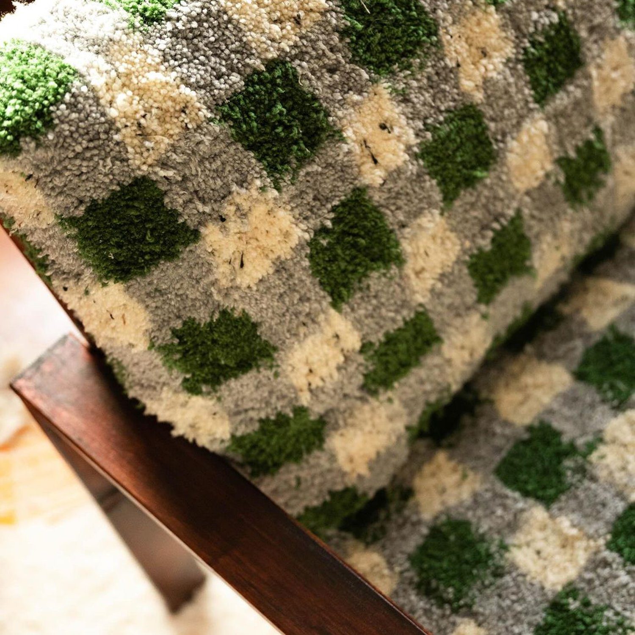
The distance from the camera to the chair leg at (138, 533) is 723 mm.
